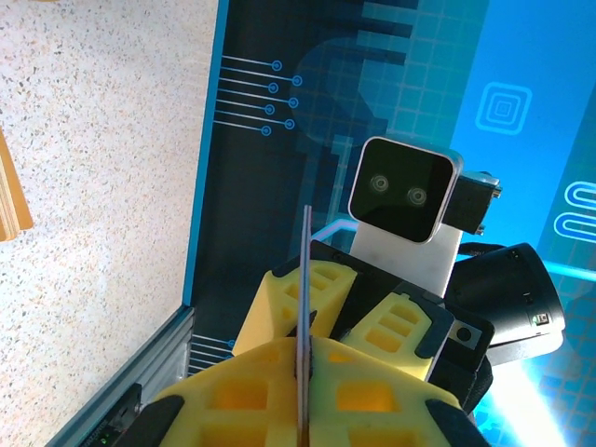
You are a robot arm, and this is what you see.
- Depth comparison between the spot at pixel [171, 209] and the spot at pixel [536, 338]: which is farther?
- The spot at pixel [171, 209] sits farther back.
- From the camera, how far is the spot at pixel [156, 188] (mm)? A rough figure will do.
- 469mm, roughly.
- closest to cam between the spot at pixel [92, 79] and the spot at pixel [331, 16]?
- The spot at pixel [92, 79] is closest.
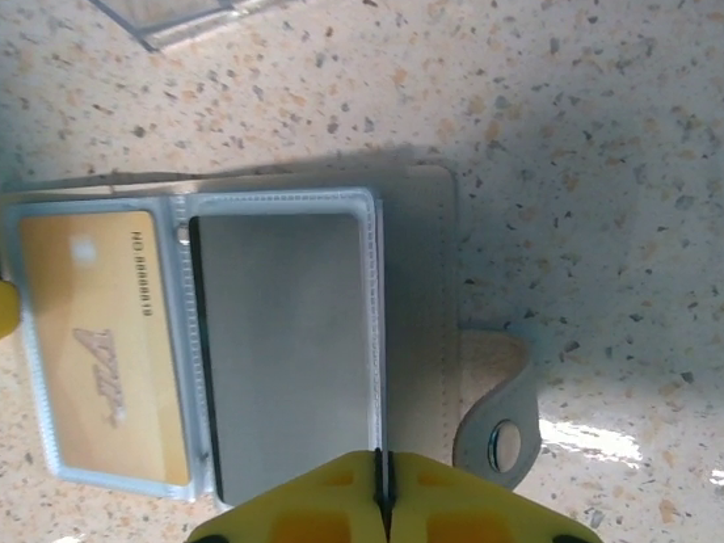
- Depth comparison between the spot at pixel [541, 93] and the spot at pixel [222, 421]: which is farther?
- The spot at pixel [222, 421] sits farther back.
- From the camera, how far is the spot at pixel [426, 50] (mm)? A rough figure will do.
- 123mm, roughly.
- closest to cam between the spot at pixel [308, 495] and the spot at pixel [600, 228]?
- The spot at pixel [308, 495] is closest.
